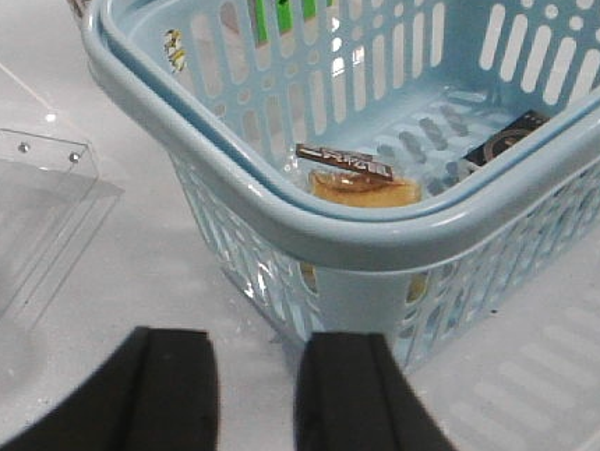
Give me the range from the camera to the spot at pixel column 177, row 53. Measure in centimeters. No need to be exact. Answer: I'd estimate 37 centimeters.
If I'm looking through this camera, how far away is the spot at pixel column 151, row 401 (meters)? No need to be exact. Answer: The spot at pixel column 151, row 401 sits about 0.09 meters away.
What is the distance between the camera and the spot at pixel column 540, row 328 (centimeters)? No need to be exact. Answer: It's 41 centimeters away.
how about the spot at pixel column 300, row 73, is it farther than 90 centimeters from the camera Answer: No
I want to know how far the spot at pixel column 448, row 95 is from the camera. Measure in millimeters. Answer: 544 millimeters.
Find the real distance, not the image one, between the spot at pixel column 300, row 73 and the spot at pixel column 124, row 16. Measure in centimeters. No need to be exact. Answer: The distance is about 14 centimeters.
